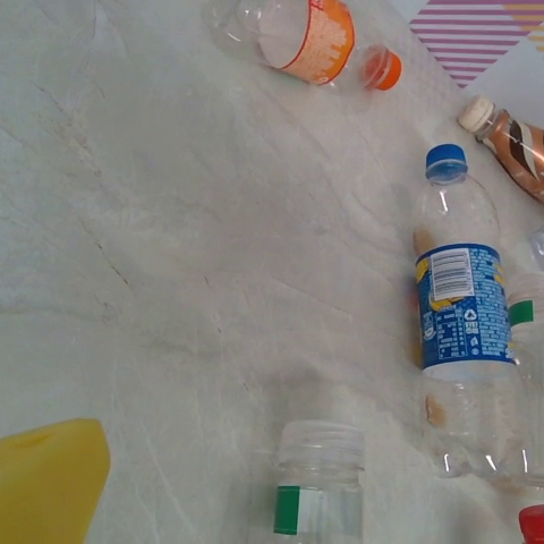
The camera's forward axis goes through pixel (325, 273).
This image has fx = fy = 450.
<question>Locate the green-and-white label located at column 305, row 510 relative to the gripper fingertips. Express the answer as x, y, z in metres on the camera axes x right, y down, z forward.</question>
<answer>(-0.009, 0.065, 0.094)</answer>
